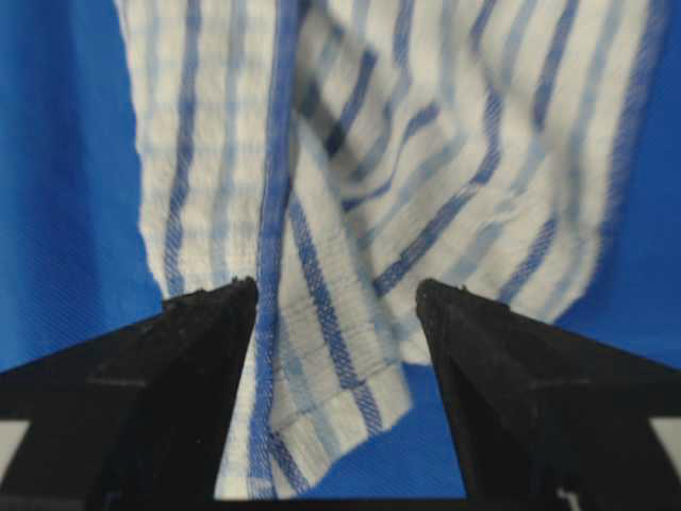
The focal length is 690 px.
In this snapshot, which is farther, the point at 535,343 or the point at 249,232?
the point at 249,232

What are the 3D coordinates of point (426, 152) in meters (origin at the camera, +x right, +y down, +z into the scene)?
(0.029, -0.036, 0.221)

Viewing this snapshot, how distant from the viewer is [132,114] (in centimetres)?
22.5

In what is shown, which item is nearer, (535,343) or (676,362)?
(535,343)

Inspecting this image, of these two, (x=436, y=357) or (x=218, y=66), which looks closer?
(x=436, y=357)

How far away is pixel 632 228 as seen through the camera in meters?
0.219

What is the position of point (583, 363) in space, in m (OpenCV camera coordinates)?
(0.034, 0.013, 0.095)

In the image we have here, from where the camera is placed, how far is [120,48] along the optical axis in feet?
0.743

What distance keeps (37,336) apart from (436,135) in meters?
0.143

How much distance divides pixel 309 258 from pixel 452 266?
0.046 metres

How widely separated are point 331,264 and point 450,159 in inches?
2.02

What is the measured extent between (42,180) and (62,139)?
0.015 meters

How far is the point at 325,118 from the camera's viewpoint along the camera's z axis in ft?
0.725

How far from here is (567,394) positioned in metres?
0.084

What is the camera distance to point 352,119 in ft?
0.727

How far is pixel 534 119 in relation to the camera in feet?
0.720

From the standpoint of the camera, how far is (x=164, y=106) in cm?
21.4

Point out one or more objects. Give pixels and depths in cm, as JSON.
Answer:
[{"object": "towel", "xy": [329, 318], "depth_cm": 21.6}, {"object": "blue table cover", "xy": [63, 160], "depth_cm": 22.5}]
